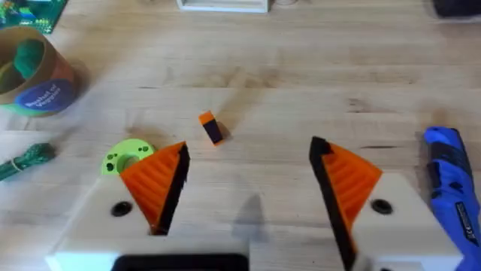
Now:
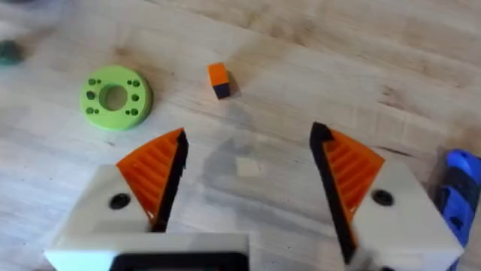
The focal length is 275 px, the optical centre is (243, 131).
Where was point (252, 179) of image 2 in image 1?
[259, 204]
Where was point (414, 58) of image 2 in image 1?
[365, 72]
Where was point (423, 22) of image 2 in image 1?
[362, 46]
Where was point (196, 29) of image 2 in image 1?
[186, 98]
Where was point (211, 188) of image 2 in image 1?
[224, 221]
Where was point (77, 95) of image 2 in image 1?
[98, 170]
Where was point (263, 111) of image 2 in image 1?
[254, 144]
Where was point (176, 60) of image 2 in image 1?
[175, 124]
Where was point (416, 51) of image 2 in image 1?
[365, 67]
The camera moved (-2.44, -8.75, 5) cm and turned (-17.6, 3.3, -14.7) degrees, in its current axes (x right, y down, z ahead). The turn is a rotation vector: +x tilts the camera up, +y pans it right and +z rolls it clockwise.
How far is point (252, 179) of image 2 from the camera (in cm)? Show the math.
In image 1: (259, 204)
Lens distortion: small
Without the rotation = (259, 204) rotated by (17.6, -3.3, 14.7) degrees = (235, 118)
Parallax in y = 118 - 179 = -61 px
Pixels from centre = 118 - 131 = -13 px
Depth = (focal length × move down - pixels from centre × move ahead) / parallax = (275 × (-8.75) - (-13) × 5) / (-61) = (-2406.25 - (-65)) / (-61) = -2341.25 / (-61) = 38.4 cm
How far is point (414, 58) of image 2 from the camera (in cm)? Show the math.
In image 1: (365, 72)
Lens distortion: small
Without the rotation = (365, 72) rotated by (17.6, -3.3, 14.7) degrees = (381, 14)
Parallax in y = 14 - 58 = -44 px
Pixels from centre = 14 - 131 = -117 px
Depth = (focal length × move down - pixels from centre × move ahead) / parallax = (275 × (-8.75) - (-117) × 5) / (-44) = (-2406.25 - (-585)) / (-44) = -1821.25 / (-44) = 41.4 cm
